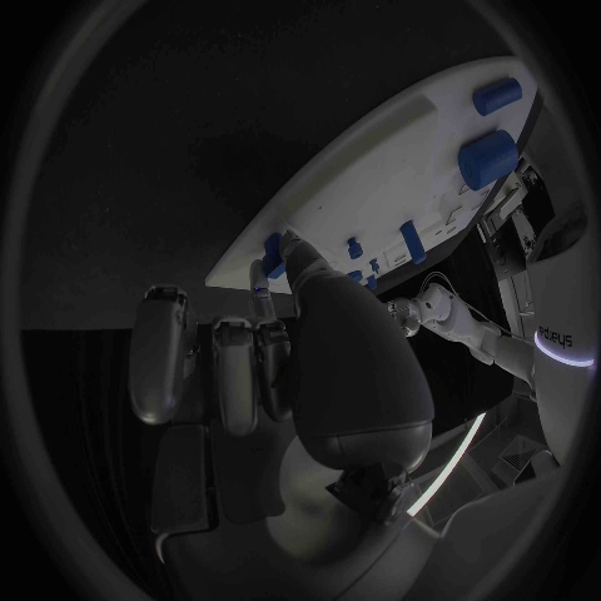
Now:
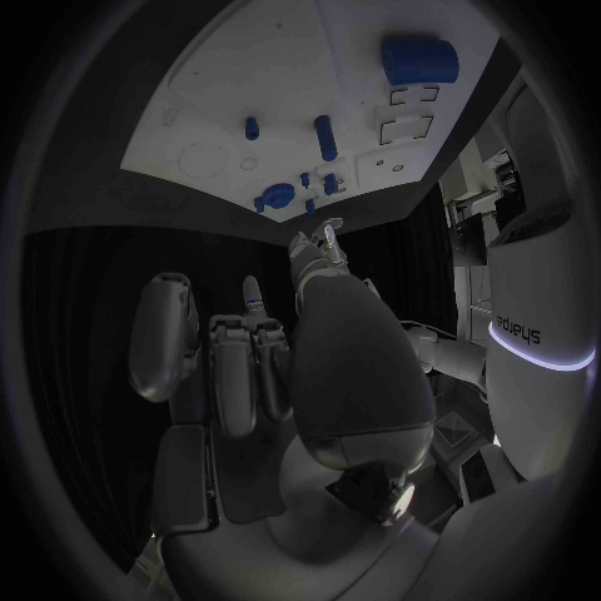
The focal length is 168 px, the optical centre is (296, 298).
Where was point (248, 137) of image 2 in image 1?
[353, 257]
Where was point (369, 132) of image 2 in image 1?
[434, 214]
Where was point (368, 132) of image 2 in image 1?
[433, 214]
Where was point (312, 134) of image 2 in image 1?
[396, 235]
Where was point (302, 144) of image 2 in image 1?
[385, 244]
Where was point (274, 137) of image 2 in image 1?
[365, 245]
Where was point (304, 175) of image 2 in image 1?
[373, 261]
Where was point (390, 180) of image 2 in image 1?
[442, 240]
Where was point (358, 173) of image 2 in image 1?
hidden
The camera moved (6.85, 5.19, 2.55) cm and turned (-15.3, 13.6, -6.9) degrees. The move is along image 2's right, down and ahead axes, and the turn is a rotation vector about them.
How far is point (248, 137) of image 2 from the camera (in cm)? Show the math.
Same point in image 1: (353, 257)
Lens distortion: too large to triangulate
Depth by eye ≈ 12.4 cm
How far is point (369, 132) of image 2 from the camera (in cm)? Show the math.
Same point in image 1: (434, 214)
Lens distortion: too large to triangulate
Depth by eye ≈ 16.9 cm
